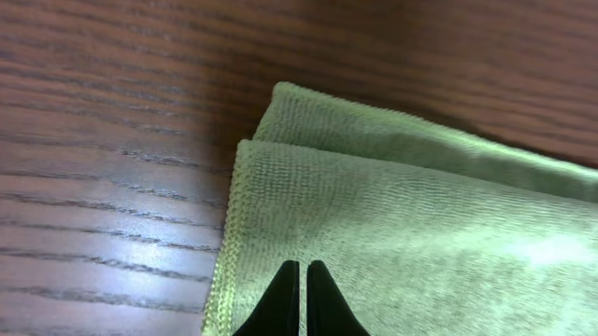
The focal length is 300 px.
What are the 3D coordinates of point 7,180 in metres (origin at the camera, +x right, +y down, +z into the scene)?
(-0.102, 0.004, 0.104)

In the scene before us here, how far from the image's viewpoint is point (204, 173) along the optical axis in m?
0.117

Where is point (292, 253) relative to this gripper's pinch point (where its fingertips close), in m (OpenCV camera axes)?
(-0.002, 0.001, 0.028)

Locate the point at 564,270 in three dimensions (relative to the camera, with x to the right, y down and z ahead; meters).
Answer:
(0.139, 0.054, 0.159)

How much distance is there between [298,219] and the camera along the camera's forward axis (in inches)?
4.68

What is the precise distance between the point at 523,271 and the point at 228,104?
0.166 meters

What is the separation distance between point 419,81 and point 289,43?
2.20 inches

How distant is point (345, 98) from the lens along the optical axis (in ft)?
0.397

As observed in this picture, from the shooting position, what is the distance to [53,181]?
107mm

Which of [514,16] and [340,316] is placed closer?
[340,316]

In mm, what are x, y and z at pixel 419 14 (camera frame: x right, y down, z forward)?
(47, -61, 120)

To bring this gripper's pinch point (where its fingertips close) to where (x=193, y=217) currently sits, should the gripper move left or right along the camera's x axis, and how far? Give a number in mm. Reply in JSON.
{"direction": "left", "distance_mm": 41}

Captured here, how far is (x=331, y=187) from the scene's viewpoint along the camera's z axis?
4.62 inches

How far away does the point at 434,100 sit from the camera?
5.07 inches

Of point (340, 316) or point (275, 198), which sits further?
point (275, 198)

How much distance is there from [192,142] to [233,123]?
0.054 feet

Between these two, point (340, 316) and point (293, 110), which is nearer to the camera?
point (340, 316)

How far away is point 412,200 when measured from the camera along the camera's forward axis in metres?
0.124

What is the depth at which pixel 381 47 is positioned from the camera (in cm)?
11.9

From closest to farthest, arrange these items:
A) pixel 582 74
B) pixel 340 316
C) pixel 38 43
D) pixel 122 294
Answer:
pixel 340 316 → pixel 38 43 → pixel 122 294 → pixel 582 74

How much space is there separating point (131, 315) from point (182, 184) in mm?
59

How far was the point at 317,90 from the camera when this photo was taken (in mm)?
118

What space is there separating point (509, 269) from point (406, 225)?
72 millimetres

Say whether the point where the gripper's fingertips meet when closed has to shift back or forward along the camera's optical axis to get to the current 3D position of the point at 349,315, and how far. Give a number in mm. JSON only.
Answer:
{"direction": "back", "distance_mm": 34}

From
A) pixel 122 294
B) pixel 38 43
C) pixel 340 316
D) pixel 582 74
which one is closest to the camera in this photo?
pixel 340 316

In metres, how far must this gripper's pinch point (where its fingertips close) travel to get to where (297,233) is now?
0.027

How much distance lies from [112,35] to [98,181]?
0.051 m
